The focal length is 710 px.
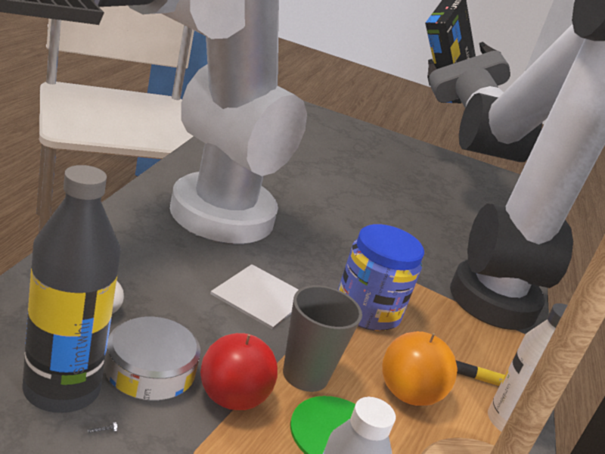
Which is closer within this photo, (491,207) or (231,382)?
(231,382)

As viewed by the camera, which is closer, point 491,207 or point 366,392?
point 366,392

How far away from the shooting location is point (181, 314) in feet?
2.494

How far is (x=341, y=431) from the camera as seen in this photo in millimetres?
524

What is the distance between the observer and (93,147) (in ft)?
6.164

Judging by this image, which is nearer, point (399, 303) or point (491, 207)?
point (399, 303)

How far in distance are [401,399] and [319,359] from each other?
10.0 centimetres

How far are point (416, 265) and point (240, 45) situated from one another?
309 mm

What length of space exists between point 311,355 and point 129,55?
1.722 meters

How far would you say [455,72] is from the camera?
1225mm

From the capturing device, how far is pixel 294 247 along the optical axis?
939mm

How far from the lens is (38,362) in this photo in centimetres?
58.1

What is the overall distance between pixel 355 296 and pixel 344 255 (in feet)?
0.517

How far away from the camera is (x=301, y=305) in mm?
705

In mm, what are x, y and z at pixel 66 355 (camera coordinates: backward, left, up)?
(-574, 190, -103)

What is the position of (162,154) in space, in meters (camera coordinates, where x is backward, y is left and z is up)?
(-1.947, 0.383, 0.197)

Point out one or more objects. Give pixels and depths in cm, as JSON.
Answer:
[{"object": "cup", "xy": [315, 339], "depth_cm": 66.3}, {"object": "box", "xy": [450, 34], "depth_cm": 125.4}, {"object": "tile", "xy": [258, 296], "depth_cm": 81.7}, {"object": "jar", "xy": [382, 275], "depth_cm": 77.7}]

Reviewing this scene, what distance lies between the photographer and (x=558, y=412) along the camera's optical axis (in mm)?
2130
